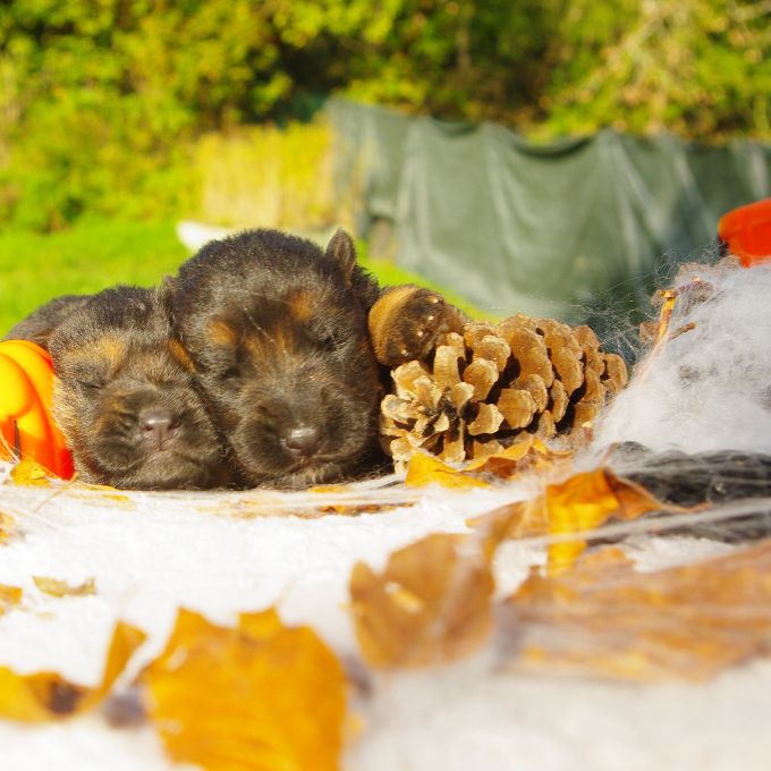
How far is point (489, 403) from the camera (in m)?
0.540
